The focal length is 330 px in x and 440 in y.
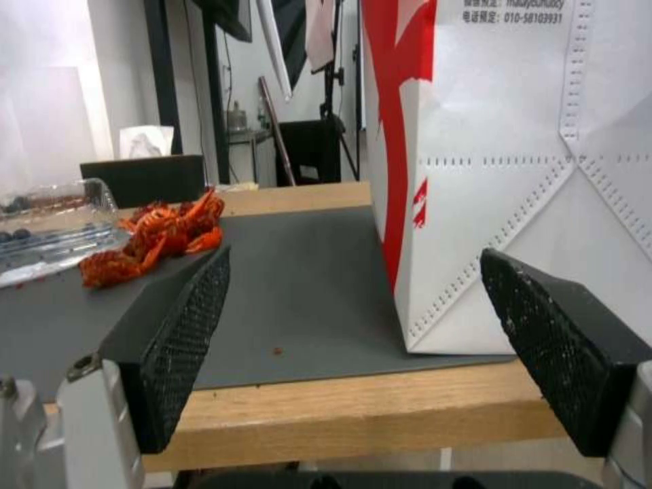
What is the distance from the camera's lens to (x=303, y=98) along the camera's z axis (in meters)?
2.71

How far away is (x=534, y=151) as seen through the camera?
17.4 cm

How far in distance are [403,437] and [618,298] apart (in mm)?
137

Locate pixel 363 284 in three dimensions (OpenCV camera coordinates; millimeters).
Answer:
(33, 29, 323)

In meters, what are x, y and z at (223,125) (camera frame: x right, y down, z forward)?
(-0.460, -0.391, 1.430)

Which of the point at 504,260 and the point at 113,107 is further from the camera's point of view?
the point at 113,107

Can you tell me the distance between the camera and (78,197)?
0.54 m

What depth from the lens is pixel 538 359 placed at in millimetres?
97

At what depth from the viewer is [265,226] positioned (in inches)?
20.25

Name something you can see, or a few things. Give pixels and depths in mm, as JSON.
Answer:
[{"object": "bag", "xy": [517, 170], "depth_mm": 177}]

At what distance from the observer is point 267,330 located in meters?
0.26

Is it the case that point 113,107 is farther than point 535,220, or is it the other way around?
point 113,107

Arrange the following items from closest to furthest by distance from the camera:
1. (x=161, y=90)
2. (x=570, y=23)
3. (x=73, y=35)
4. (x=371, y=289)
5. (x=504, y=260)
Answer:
(x=504, y=260) < (x=570, y=23) < (x=371, y=289) < (x=73, y=35) < (x=161, y=90)

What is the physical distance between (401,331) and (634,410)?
0.575 ft

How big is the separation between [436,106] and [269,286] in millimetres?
214

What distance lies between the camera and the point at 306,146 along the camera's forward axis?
2729 millimetres

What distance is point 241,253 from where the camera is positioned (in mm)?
418

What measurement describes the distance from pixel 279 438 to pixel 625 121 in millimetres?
220
